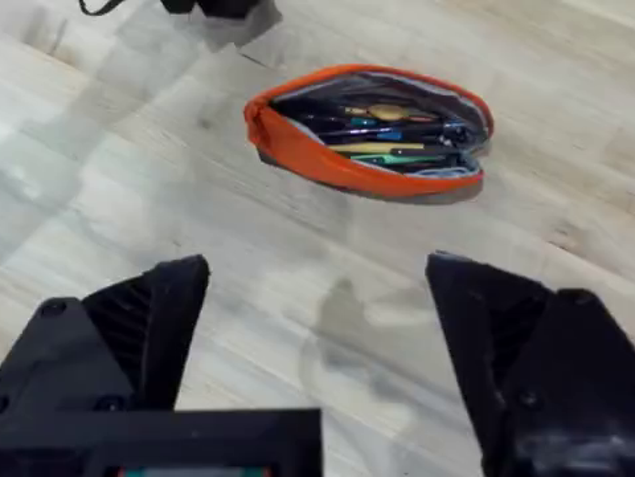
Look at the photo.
How far from the bag at (373, 130) is the point at (80, 294)? Answer in a sentence. The point at (80, 294) and the bag at (373, 130) are 352 mm apart.
The point at (1, 280) and the bag at (373, 130): which of them is farther from the lens? Answer in a sentence. Measured from the camera, the farther of the point at (1, 280) and the bag at (373, 130) is the point at (1, 280).
Report the depth value at the point at (193, 358). Answer in a sentence. Measured from the camera, the point at (193, 358) is 498 mm away.
Distance from the point at (1, 280) to the point at (373, 342)? Answer in a sentence. Measured point to point, the point at (373, 342) and the point at (1, 280) are 406 mm apart.
the camera and the point at (453, 117) more than 200 mm apart? Write 1 for yes and 0 for no. 1
Need depth of the point at (80, 294) from the camera. Answer in a sentence. The z-distance from the camera to the point at (80, 294) is 516 mm.
what is distance between the point at (453, 117) and the point at (335, 25)
Answer in a sentence. In the real scene, the point at (453, 117) and the point at (335, 25) are separated by 173 mm, point to point.
What's the range from the camera to the point at (373, 342)? Answer in a sentence. In this image, the depth of the point at (373, 342) is roughly 480 mm.
